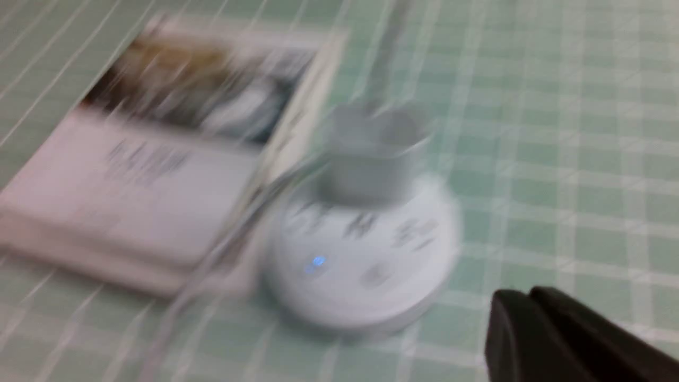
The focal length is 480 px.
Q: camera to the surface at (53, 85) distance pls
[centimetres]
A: It's roughly 51.2 cm from the lens.
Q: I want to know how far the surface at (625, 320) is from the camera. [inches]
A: It's roughly 12.5 in from the lens.
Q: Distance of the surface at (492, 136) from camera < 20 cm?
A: no
